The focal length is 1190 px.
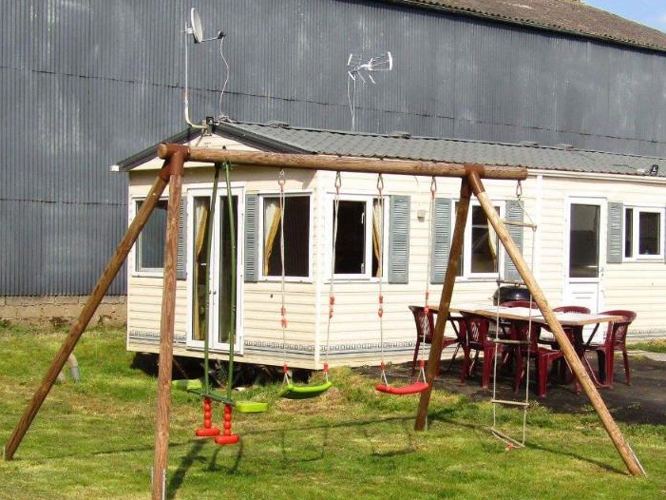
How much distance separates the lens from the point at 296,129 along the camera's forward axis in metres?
15.9

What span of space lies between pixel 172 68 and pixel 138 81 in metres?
0.74

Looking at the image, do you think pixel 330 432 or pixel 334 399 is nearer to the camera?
pixel 330 432

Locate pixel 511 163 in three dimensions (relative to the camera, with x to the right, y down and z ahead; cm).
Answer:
(252, -123, 1677)

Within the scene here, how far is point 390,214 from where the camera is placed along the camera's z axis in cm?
1483

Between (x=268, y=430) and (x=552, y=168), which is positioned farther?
(x=552, y=168)

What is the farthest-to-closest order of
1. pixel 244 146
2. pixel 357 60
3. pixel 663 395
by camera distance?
pixel 357 60 → pixel 244 146 → pixel 663 395

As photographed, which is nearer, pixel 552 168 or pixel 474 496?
pixel 474 496

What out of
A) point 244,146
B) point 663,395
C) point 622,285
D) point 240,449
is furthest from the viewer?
point 622,285

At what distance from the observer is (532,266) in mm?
16160

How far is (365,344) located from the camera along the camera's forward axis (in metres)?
14.6

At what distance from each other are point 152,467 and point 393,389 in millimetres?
1910

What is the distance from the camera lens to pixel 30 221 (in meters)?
20.4

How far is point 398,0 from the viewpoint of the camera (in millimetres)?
24651

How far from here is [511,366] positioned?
1387cm

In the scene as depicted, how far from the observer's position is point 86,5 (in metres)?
21.1

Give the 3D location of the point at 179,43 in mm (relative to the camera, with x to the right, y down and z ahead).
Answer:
(-2779, -3737, 22064)

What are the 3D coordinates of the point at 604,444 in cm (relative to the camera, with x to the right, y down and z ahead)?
(235, 168, 1012)

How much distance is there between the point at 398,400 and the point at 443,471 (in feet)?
11.5

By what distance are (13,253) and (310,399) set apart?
8.98 metres

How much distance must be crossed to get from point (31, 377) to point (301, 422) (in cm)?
538

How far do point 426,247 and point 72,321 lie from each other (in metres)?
7.92

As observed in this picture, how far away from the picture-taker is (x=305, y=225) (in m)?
14.4
